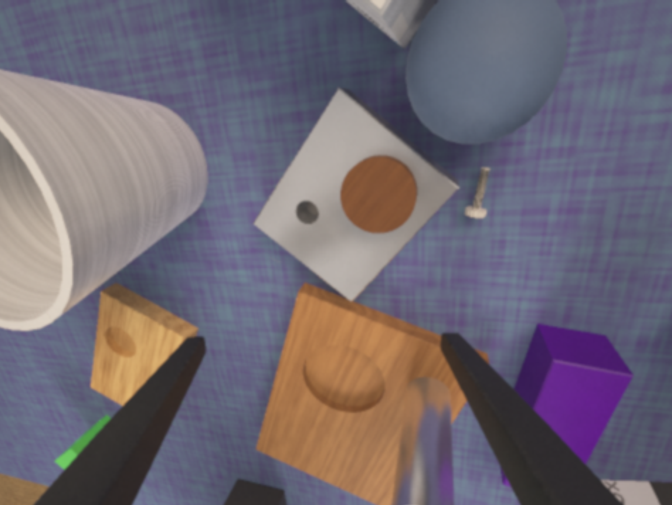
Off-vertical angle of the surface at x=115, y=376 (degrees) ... 90°
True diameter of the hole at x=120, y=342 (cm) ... 2.1 centimeters
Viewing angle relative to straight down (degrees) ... 26°
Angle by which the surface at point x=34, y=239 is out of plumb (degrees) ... 8°
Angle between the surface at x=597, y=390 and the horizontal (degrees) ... 0°
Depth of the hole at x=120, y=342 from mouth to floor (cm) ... 0.5 centimeters
